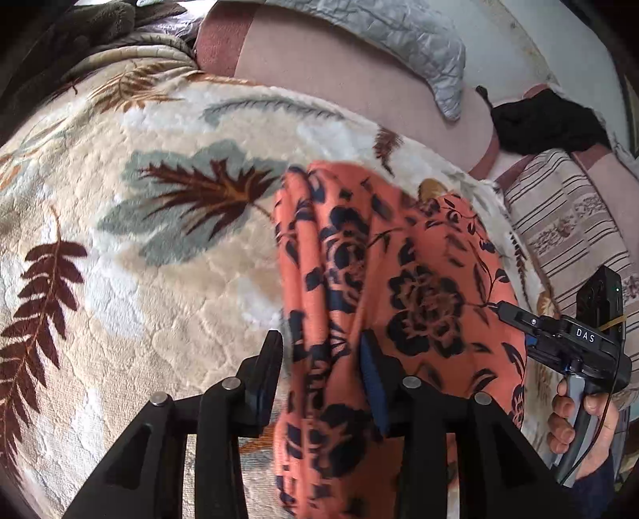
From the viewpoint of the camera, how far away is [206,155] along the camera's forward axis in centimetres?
18.5

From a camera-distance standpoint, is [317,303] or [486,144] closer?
[317,303]

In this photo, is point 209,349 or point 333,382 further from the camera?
point 209,349

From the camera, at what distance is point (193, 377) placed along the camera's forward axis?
0.11m

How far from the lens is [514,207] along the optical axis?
57.6cm

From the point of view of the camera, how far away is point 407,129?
44.0cm

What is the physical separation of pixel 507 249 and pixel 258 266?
50.3cm

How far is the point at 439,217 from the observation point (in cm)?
20.7

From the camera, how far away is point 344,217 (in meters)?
0.14

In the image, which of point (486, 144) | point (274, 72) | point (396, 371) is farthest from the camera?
point (486, 144)

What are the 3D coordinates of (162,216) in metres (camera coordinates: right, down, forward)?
(-0.109, -0.041, 0.143)

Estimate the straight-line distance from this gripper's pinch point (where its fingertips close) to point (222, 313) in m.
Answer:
0.06

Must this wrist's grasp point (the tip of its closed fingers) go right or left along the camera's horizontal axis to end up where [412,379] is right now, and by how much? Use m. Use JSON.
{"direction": "right", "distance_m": 0.034}

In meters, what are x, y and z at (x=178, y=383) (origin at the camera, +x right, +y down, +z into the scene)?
(-0.075, 0.058, 0.107)

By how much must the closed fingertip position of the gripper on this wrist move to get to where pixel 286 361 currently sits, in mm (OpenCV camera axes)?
(-18, 16, 5)

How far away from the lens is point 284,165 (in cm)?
21.8

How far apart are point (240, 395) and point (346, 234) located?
0.315ft

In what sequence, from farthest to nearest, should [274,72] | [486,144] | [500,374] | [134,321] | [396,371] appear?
1. [486,144]
2. [274,72]
3. [500,374]
4. [134,321]
5. [396,371]

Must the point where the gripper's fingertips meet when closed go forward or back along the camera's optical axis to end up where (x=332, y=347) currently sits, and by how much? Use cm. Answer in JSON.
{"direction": "back", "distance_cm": 2.0}

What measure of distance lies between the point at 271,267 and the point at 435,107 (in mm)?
503

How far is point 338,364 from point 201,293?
90mm

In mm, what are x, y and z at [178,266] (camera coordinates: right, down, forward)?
(-87, -5, 135)

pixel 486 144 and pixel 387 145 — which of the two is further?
pixel 486 144

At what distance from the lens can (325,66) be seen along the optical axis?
319 mm

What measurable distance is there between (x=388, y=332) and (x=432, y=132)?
1.717 ft

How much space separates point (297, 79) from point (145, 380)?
0.47 meters

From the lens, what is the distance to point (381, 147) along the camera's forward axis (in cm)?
32.9
